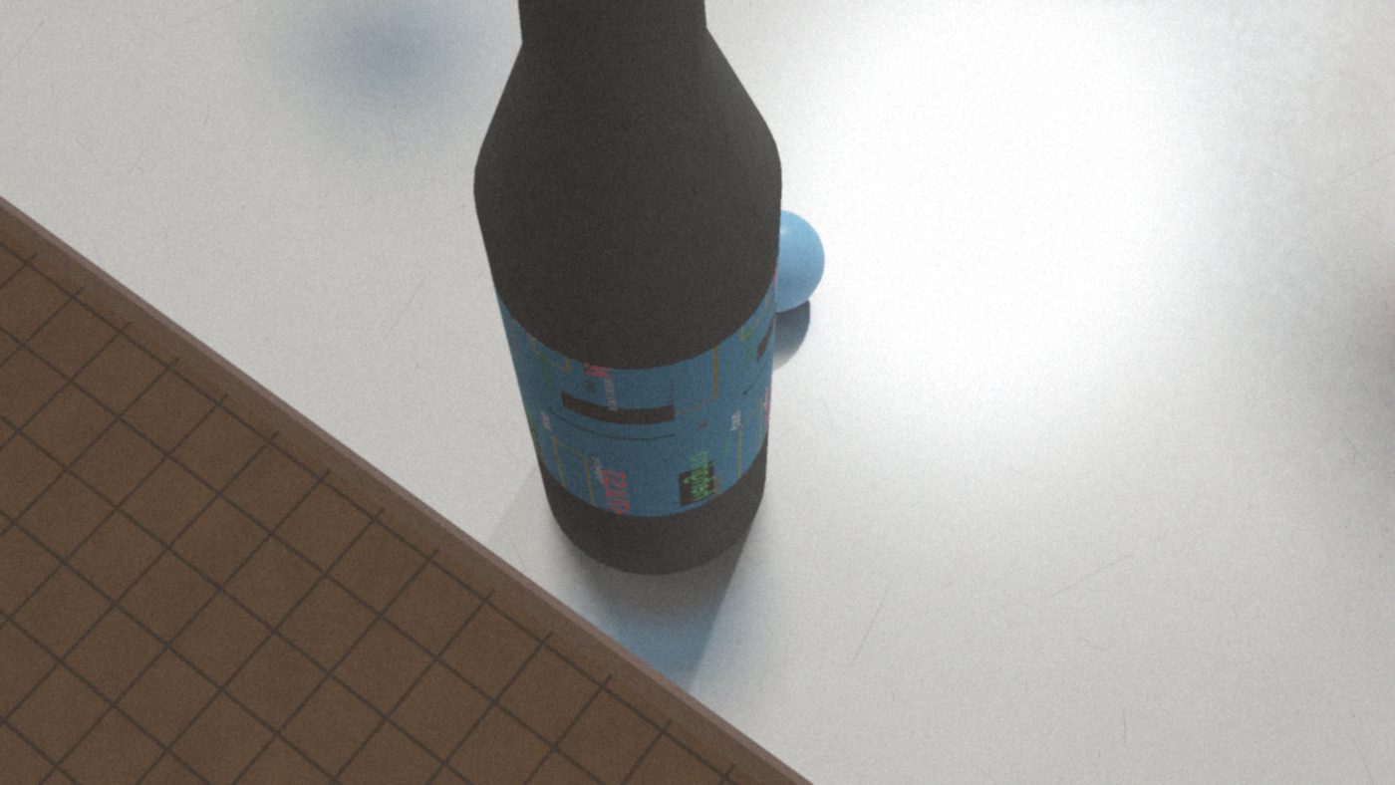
**Question:** Tell me if the spot at (690, 456) is farther away than the spot at (429, 79). Reply YES or NO.
**Answer:** NO.

**Question:** Which one is deeper in the image, the spot at (739, 377) or the spot at (570, 205)?
**Answer:** Probably the spot at (739, 377).

**Question:** Who's closer to the camera, the spot at (794, 26) or the spot at (737, 413)?
**Answer:** The spot at (737, 413) is the nearer one.

**Question:** Is distance camera to the spot at (594, 528) smaller than 20 cm? Reply YES or NO.
**Answer:** NO.

